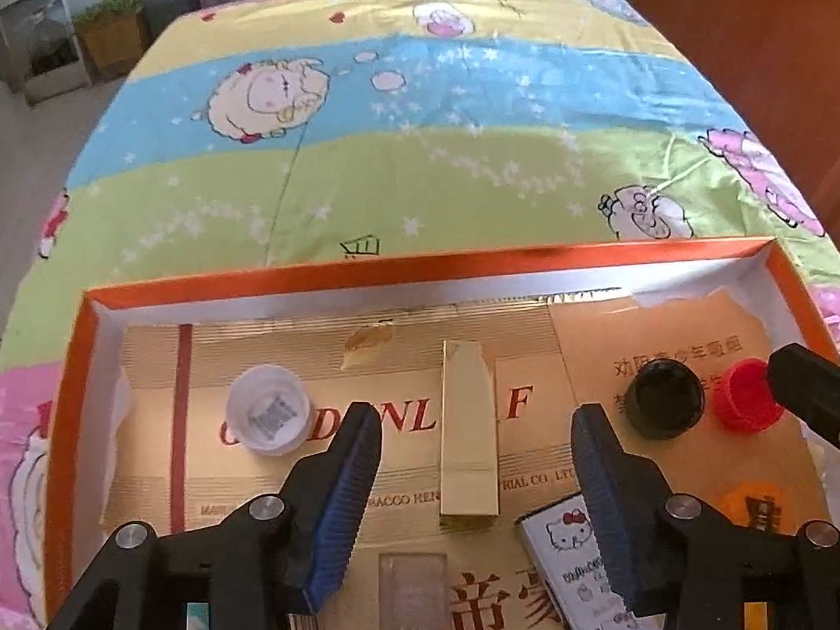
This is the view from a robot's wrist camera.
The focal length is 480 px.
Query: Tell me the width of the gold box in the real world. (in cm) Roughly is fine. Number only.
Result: 2
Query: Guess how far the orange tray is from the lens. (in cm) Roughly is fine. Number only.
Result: 17
